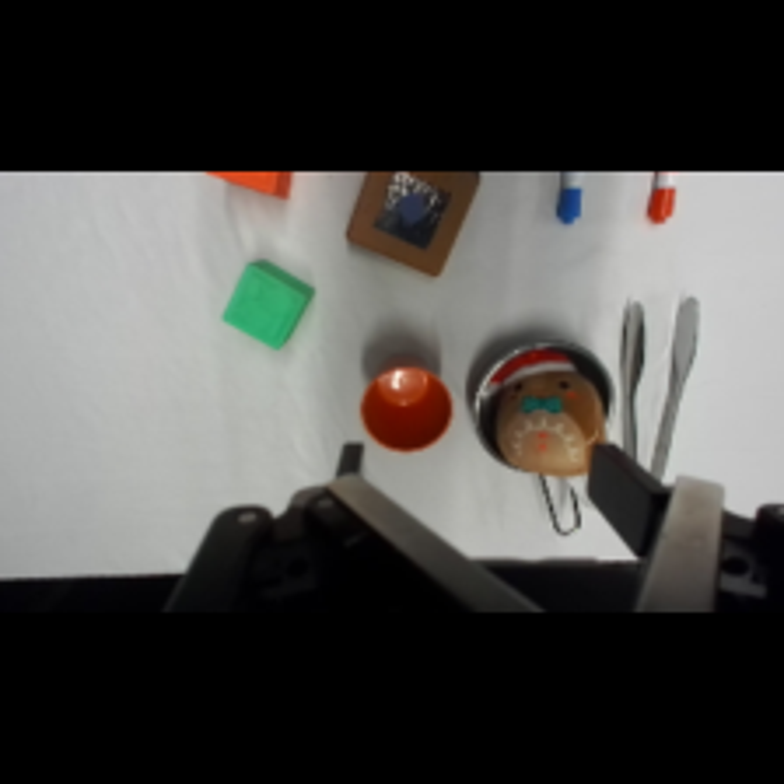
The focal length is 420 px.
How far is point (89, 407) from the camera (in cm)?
45.4
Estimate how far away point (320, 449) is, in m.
0.475
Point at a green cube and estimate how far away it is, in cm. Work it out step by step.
Pixel: (267, 302)
Endpoints: (250, 335), (284, 274)
Apparent size = sqrt((284 - 250)^2 + (335 - 274)^2) = 70 px
Actual size: about 6.2 cm
Depth = focal length * actual size / apparent size = 420 * 6.2 / 70 = 37.2 cm
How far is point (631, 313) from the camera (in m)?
0.428
